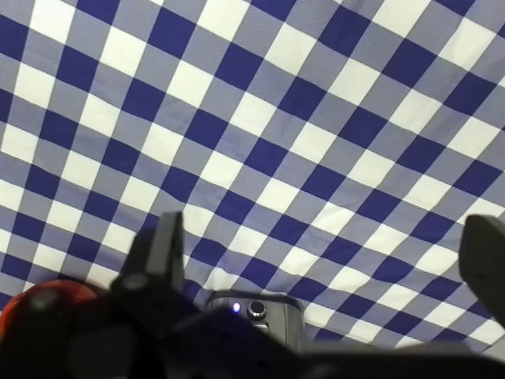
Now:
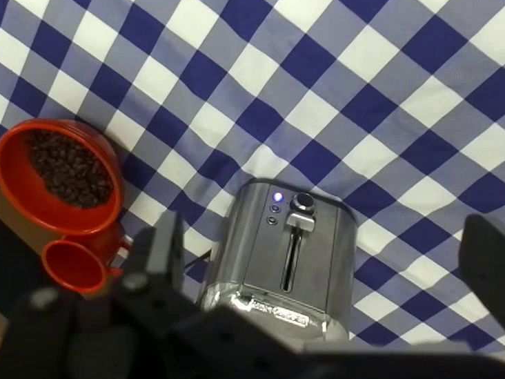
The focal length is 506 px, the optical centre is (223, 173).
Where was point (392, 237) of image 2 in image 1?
[332, 311]
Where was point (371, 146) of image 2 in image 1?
[298, 254]
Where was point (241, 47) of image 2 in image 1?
[182, 206]
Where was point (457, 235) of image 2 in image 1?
[380, 300]
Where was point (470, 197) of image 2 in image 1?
[380, 275]
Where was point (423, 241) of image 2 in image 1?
[356, 310]
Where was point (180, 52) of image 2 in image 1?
[135, 217]
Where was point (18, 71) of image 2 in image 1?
[4, 250]
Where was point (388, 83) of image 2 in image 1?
[297, 212]
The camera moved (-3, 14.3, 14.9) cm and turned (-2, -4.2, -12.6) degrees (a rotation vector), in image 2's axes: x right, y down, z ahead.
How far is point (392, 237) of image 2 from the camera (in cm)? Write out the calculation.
In image 1: (332, 311)
Lens distortion: small
Without the rotation = (332, 311) rotated by (2, 4.2, 12.6) degrees = (339, 319)
Parallax in y = 319 - 237 = 82 px
Pixels from centre = 319 - 173 = 146 px
Depth = (focal length × move down - pixels from centre × move ahead) / parallax = (506 × 14.3 - 146 × 14.9) / 82 = (7235.8 - 2175.4) / 82 = 5060.4 / 82 = 61.7 cm
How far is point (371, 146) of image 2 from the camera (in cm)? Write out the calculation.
In image 1: (298, 254)
Lens distortion: small
Without the rotation = (298, 254) rotated by (2, 4.2, 12.6) degrees = (318, 256)
Parallax in y = 256 - 146 = 110 px
Pixels from centre = 256 - 173 = 83 px
Depth = (focal length × move down - pixels from centre × move ahead) / parallax = (506 × 14.3 - 83 × 14.9) / 110 = (7235.8 - 1236.7) / 110 = 5999.1 / 110 = 54.5 cm
